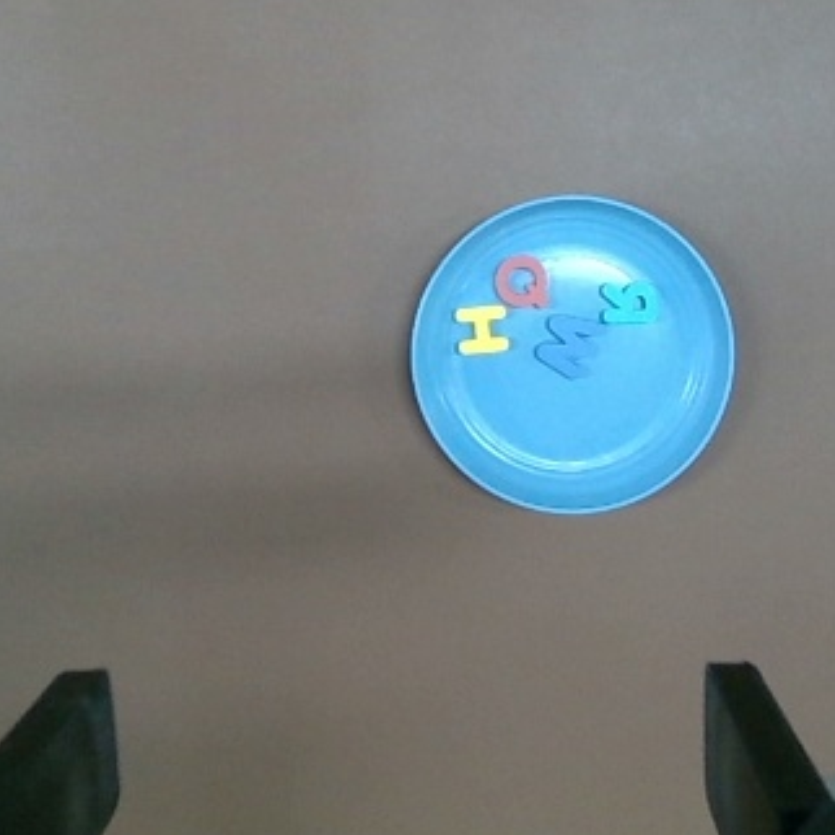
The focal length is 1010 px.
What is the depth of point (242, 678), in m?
0.663
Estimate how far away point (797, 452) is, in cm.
63.6
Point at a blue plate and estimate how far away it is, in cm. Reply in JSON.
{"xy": [571, 322], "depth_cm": 62.7}
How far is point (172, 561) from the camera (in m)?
0.658
